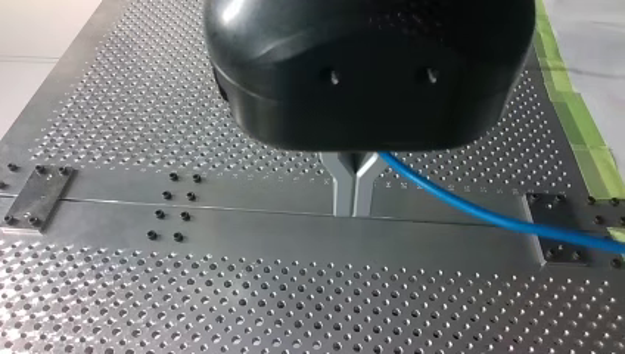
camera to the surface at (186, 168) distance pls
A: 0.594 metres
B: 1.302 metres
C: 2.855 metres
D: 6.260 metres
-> A
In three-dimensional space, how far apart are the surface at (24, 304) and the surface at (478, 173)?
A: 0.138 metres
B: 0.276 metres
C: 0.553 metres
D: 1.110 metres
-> C
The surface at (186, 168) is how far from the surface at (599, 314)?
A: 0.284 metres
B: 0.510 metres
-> B
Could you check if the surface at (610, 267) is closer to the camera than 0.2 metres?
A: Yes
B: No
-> B
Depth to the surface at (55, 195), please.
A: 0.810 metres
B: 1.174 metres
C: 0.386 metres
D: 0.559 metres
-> D
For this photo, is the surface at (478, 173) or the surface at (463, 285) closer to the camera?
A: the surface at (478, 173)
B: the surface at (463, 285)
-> B
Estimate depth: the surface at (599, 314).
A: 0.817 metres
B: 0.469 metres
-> B
